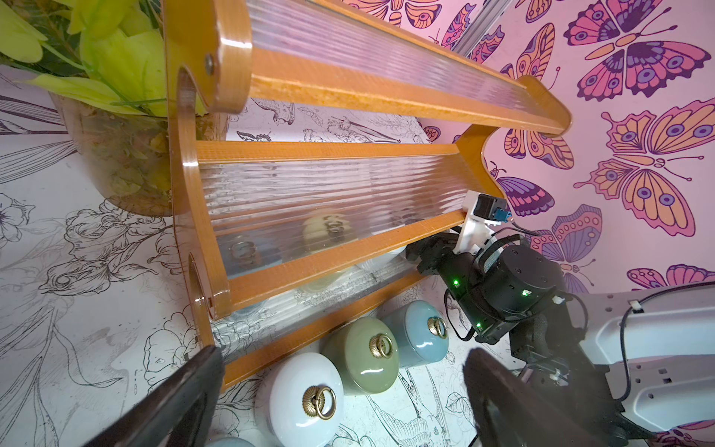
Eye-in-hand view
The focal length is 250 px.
Estimate the left/right move needed to align the gripper with the pale blue canister at pixel column 415, row 323.
9.3 centimeters to the right

Estimate the distance from the camera to the pale blue canister at pixel column 415, row 323.
33.1 centimeters

For pointing straight at the white canister at pixel column 299, row 398, is the needed shift up or down in the camera frame?
Down

Quick check: fingertips to the white canister at pixel column 299, row 398, along the approach axis, how far?
7.2 centimeters

What's the left-right separation from the fingertips to the white canister at pixel column 299, row 398?
4.2 centimeters to the left

